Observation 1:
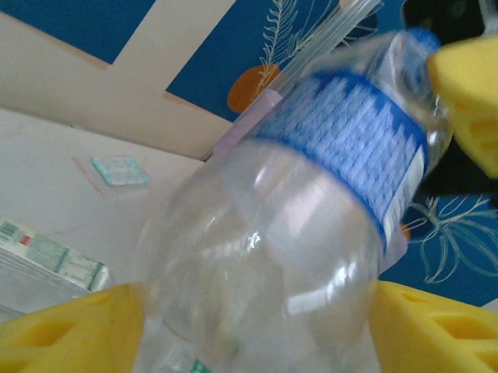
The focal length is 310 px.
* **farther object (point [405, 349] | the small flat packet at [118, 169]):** small flat packet at [118, 169]
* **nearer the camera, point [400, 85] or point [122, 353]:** point [122, 353]
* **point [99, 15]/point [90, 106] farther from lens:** point [90, 106]
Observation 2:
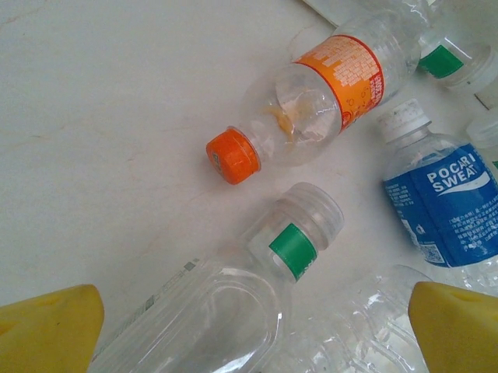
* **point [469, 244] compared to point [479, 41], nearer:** point [469, 244]
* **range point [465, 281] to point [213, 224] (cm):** 17.0
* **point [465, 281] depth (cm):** 19.9
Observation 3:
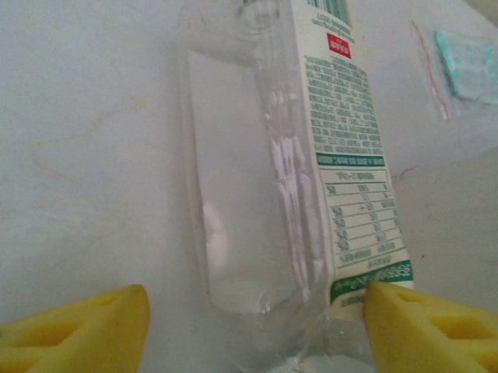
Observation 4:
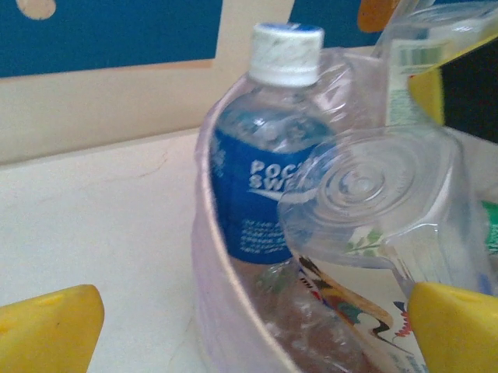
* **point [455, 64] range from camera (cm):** 16.8
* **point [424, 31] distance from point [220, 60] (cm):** 37.2
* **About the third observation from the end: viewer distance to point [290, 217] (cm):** 16.8
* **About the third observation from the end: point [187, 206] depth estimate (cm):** 19.4
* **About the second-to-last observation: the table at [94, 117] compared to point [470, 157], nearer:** table at [94, 117]
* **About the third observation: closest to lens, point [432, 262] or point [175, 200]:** point [175, 200]
